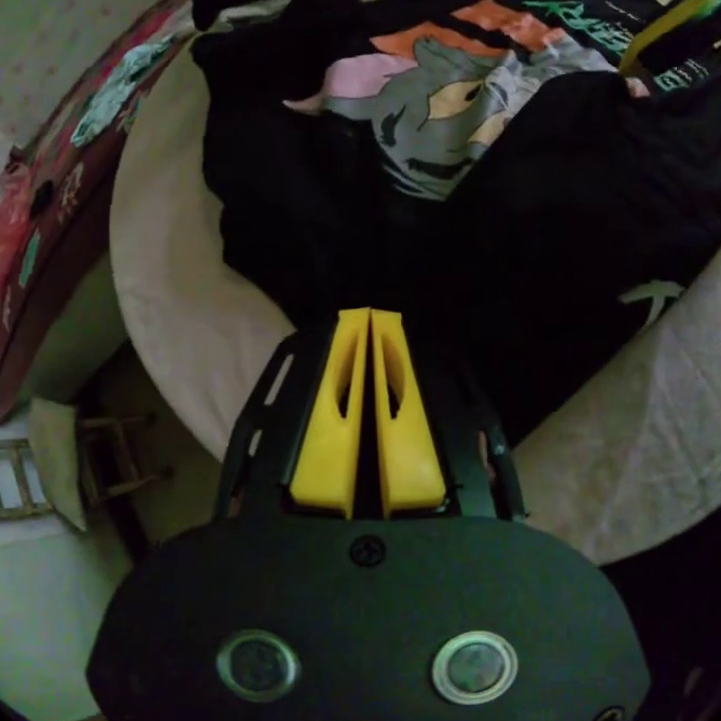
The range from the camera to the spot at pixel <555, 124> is 5.0 inches.
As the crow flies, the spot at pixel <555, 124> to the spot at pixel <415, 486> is 8.3 inches.
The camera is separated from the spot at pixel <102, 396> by 48.8 inches.
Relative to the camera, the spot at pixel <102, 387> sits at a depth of 48.7 inches.
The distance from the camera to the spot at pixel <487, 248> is 5.5 inches.
